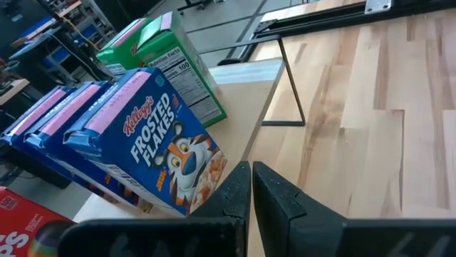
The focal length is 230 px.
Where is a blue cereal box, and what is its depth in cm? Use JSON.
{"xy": [140, 135], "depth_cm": 15.6}
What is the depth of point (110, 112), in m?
0.14
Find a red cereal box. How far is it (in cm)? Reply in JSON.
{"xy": [33, 225], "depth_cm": 15.7}
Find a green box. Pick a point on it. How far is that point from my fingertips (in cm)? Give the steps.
Where the fingertips would meet: at (251, 171), depth ≈ 11.0 cm
Green box: at (167, 52), depth ≈ 23.5 cm
Ahead = object depth - fingertip depth = 23.5 - 11.0 = 12.5 cm
Right of the fingertips ≈ -7.4 cm
Down from the fingertips ≈ -9.9 cm
Total distance = √(ahead² + right² + down²) = √(12.5² + (-7.4)² + (-9.9)²) = 17.6 cm
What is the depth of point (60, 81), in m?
3.62
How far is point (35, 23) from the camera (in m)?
2.56
